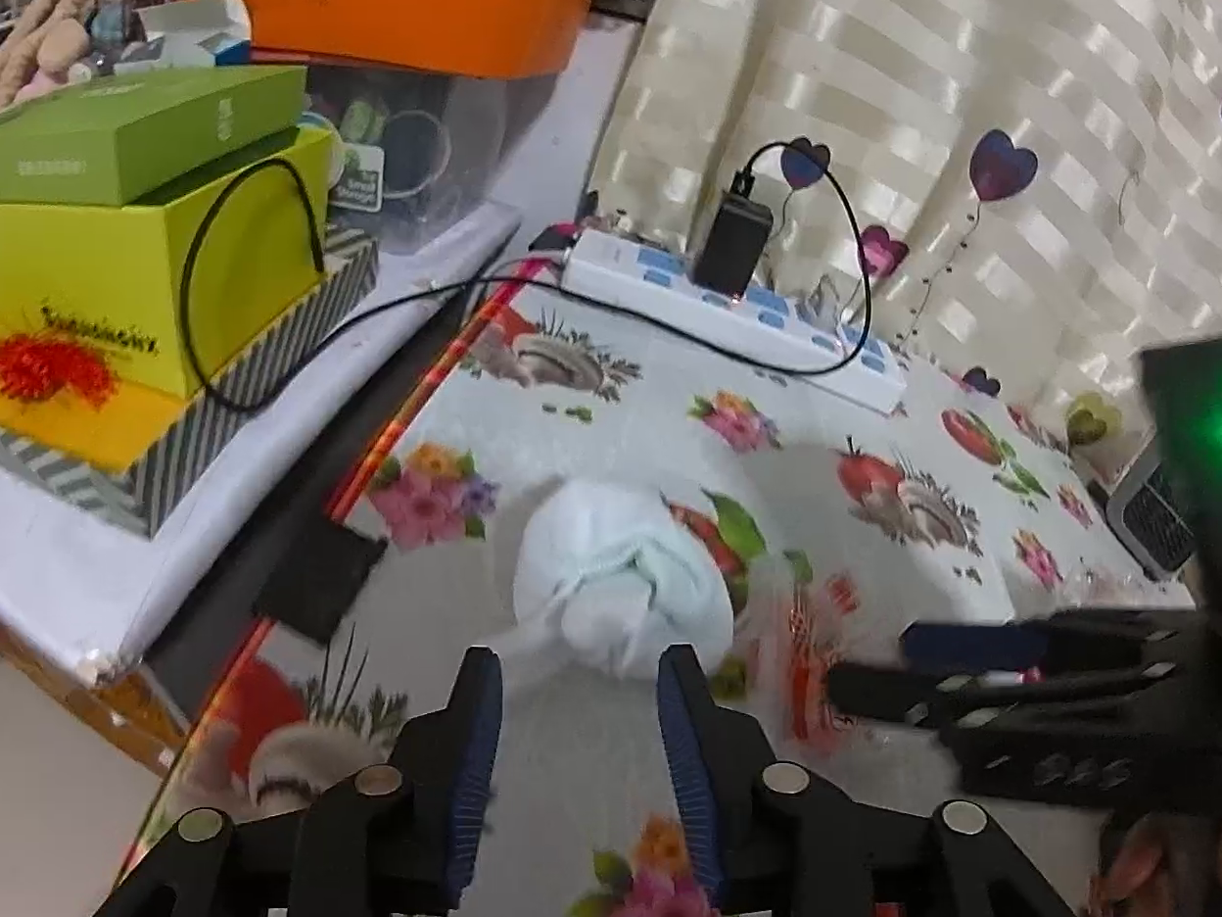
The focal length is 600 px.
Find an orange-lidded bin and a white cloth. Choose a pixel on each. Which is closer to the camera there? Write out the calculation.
Orange-lidded bin: at (409, 4), depth ≈ 24.0 cm
White cloth: at (616, 584), depth ≈ 18.1 cm
Depths: 18.1 < 24.0
Answer: white cloth
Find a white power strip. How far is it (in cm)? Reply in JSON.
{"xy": [605, 269], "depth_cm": 37.7}
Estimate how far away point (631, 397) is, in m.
0.320
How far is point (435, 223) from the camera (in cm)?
41.0
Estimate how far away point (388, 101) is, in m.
0.319
